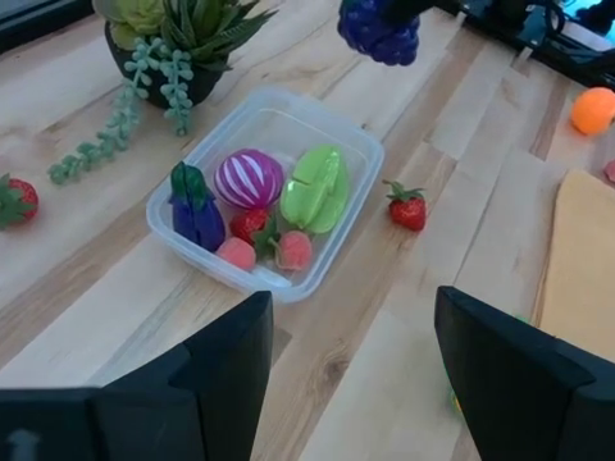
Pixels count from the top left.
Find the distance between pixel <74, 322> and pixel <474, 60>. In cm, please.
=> Approx. 55.9 centimetres.
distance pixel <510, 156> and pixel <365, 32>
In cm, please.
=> Approx. 28.4 centimetres.
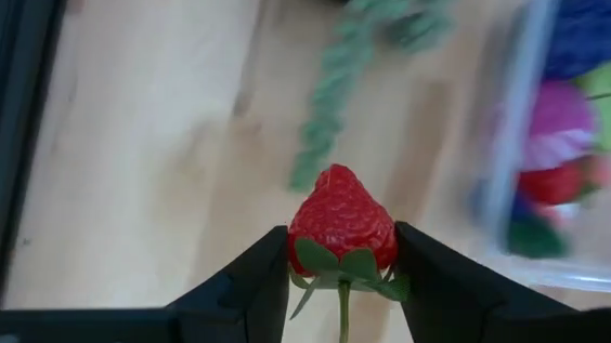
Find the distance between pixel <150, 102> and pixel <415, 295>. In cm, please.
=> Approx. 16.9 centimetres.
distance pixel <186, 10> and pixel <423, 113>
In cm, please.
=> Approx. 14.8 centimetres.
